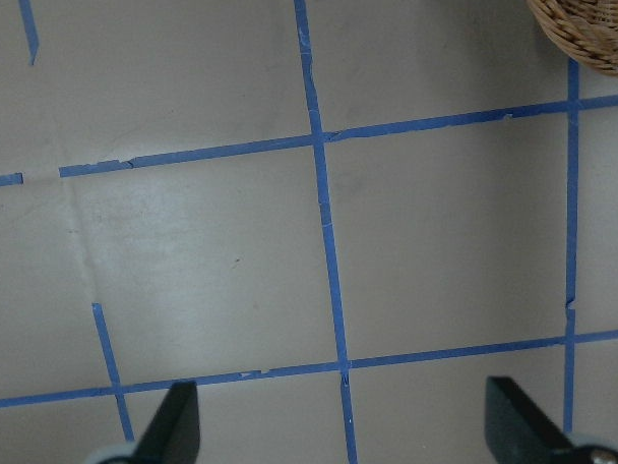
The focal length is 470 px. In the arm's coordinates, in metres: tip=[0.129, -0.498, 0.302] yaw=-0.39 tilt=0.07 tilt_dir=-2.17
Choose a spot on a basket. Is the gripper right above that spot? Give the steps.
Basket: at (580, 10)
Spot straight below the gripper: (321, 222)
Offset right in the picture: about 0.223 m
Offset up in the picture: about 0.184 m
Picture right, in the arm's axes = (cos(yaw), sin(yaw)) = (cos(-0.39), sin(-0.39)) = (0.925, -0.380)
Picture up, in the arm's axes = (-sin(yaw), cos(yaw)) = (0.380, 0.925)
Move = offset right * picture right + offset up * picture up = 0.223 * (0.925, -0.380) + 0.184 * (0.380, 0.925) = (0.276, 0.085) m
Goal = tip + move = (0.129, -0.498) + (0.276, 0.085) = (0.405, -0.413) m
Length of the move = sqrt(0.276^2 + 0.085^2) = 0.289 m
Lined up (within 0.02 m)? 0.289 >= 0.02, so no
